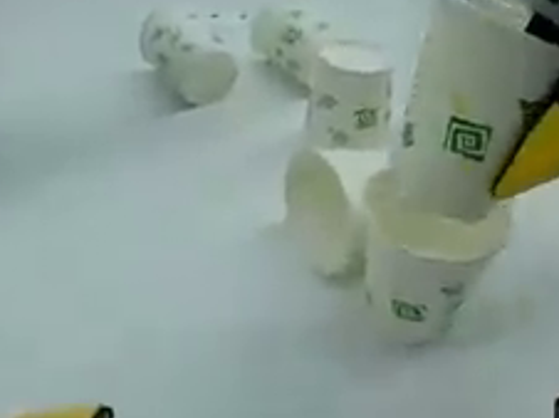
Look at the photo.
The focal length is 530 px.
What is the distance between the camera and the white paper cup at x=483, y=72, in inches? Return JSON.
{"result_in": 7.2}

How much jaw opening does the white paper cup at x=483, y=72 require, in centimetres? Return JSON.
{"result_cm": 4.6}

